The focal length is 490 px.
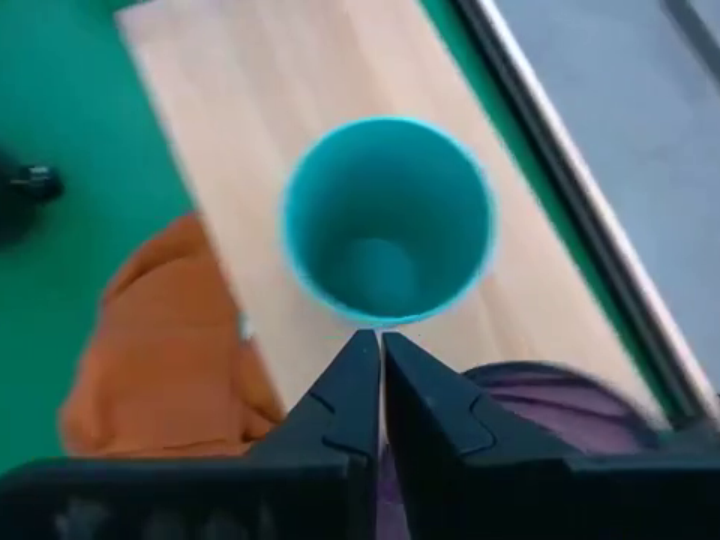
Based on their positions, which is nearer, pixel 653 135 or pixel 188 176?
pixel 188 176

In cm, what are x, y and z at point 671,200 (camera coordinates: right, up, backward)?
(82.7, 18.6, -131.2)

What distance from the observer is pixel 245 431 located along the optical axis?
0.380m

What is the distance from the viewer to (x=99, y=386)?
366 millimetres

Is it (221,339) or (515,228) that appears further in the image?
(221,339)

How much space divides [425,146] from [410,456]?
0.128m

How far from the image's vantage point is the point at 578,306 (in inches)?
11.49

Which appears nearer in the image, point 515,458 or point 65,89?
point 515,458

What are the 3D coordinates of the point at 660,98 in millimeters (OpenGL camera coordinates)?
(847, 484, -1389)

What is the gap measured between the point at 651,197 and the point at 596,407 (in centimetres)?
139.6

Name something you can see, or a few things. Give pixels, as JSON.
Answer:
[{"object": "teal-green cup", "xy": [383, 225]}]

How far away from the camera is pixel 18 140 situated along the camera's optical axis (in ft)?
1.526

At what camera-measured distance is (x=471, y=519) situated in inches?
2.38

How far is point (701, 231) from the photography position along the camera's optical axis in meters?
1.292

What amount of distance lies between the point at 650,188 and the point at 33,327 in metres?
1.416

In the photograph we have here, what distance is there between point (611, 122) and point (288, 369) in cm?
138.7

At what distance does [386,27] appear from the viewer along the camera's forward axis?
333 mm

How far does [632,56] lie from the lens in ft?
4.656
